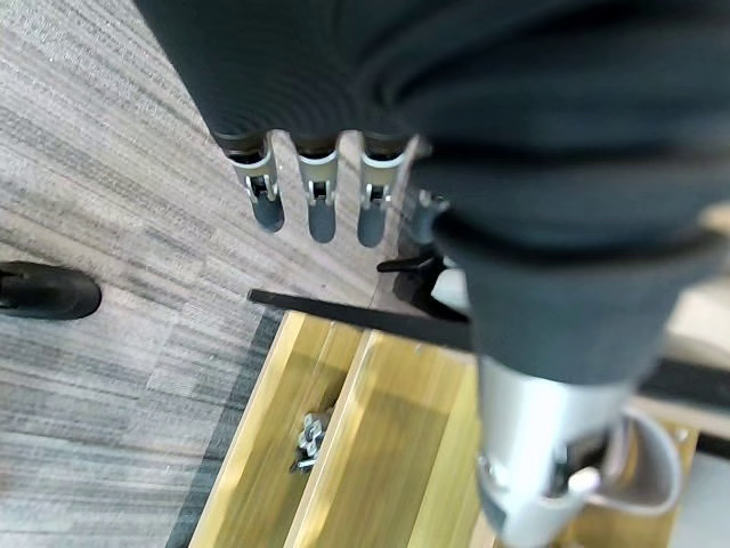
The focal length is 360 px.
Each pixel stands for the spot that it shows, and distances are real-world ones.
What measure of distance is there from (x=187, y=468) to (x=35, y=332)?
0.916ft

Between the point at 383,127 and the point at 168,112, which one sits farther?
the point at 168,112

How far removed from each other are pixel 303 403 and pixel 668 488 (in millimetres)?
431

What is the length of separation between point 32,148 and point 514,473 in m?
0.579

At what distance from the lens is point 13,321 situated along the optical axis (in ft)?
1.362

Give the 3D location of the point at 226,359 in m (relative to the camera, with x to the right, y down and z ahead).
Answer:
(-0.233, 0.100, 0.567)

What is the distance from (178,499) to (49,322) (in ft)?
1.036

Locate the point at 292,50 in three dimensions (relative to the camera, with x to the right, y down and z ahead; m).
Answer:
(-0.013, -0.038, 0.056)

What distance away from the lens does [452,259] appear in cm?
6.6

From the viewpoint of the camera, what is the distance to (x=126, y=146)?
1.521 feet

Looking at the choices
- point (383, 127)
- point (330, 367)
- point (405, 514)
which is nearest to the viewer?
point (383, 127)

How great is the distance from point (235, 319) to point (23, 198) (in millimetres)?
287

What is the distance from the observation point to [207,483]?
0.573m

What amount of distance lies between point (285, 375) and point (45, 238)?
13.30 inches

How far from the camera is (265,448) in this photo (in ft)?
1.700

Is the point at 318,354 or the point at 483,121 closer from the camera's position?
the point at 483,121

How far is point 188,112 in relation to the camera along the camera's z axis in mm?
502

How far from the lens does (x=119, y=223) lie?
468 mm

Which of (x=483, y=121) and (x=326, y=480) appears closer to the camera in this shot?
(x=483, y=121)

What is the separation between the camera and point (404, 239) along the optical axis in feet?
2.598

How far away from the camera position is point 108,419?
48.5 cm

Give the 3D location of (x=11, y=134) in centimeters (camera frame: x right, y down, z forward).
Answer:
(-40.9, -18.3, 39.8)

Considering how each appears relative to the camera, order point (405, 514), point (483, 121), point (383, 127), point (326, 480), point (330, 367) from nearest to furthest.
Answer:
point (483, 121), point (383, 127), point (326, 480), point (405, 514), point (330, 367)
